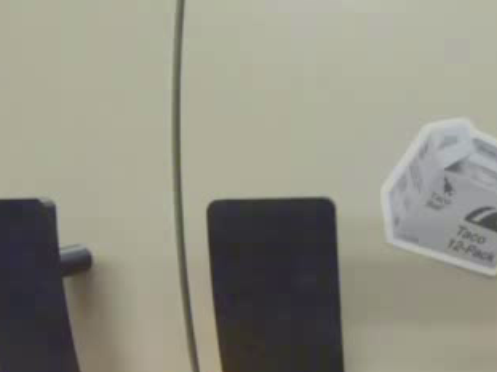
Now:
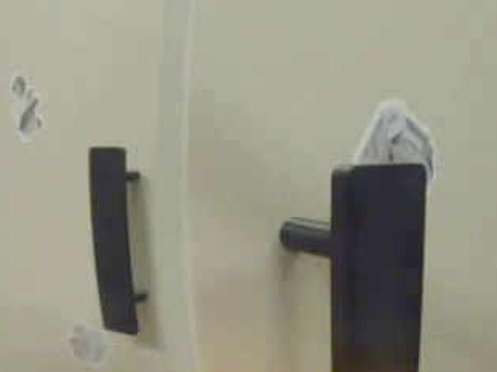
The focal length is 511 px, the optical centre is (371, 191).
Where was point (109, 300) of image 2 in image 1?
out of view
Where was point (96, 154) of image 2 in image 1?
out of view
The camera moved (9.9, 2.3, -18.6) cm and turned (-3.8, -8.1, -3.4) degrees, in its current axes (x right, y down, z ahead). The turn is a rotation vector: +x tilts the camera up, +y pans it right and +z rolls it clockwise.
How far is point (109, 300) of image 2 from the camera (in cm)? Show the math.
Same point in image 1: out of view, so can't triangulate
Estimated depth ≈ 31.8 cm
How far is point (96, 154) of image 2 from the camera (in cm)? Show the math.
Same point in image 1: out of view, so can't triangulate
Estimated depth ≈ 30.6 cm
